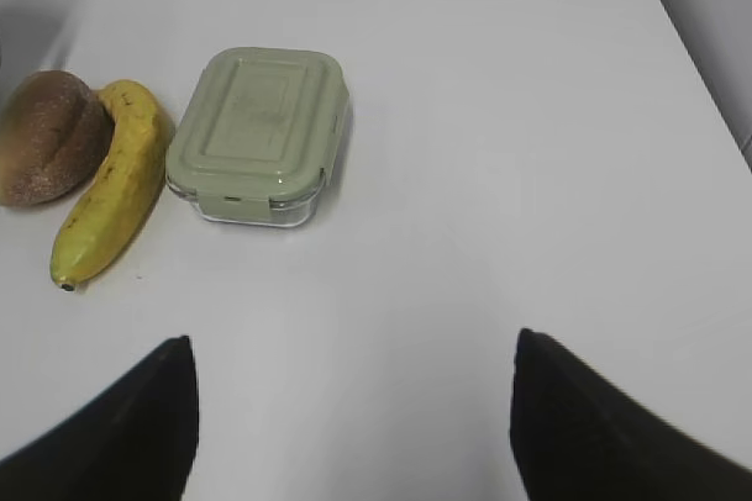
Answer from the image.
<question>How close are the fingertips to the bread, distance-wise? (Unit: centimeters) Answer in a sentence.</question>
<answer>From the fingertips, the distance to the bread comes to 37.2 cm.</answer>
